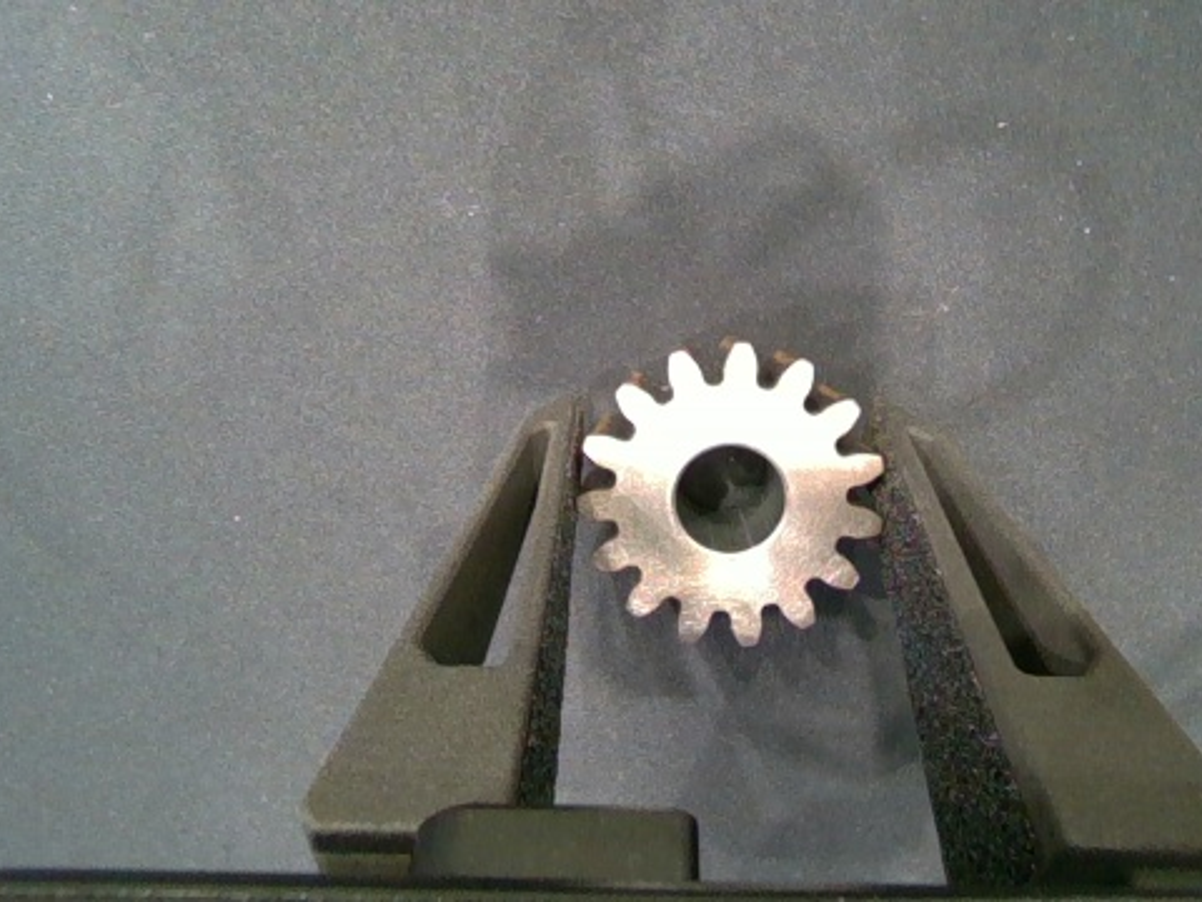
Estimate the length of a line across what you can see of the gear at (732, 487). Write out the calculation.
Physical size ≈ 3.7 cm
Edges: (727, 611), (738, 343)
Apparent size = √((738 - 727)² + (611 - 343)²) = 268 px
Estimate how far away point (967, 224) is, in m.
0.130
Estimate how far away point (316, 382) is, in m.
0.136
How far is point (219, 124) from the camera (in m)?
0.127
